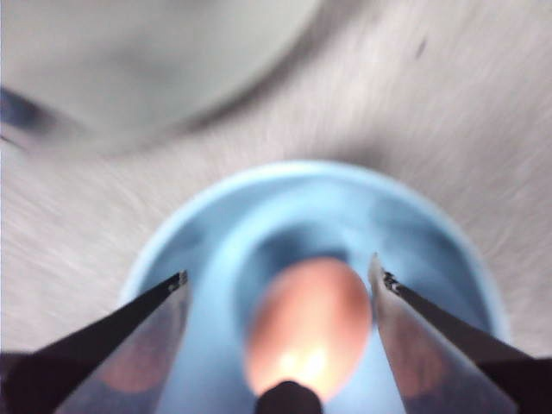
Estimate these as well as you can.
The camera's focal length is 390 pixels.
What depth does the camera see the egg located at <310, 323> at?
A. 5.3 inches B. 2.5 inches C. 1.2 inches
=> A
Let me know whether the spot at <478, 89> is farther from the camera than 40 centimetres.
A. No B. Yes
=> A
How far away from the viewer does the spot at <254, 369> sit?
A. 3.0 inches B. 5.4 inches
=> B
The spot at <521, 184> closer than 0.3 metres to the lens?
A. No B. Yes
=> B
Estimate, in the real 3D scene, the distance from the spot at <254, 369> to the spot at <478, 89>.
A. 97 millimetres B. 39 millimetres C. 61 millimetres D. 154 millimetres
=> D
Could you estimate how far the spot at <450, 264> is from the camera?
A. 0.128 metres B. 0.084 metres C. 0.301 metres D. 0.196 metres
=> A
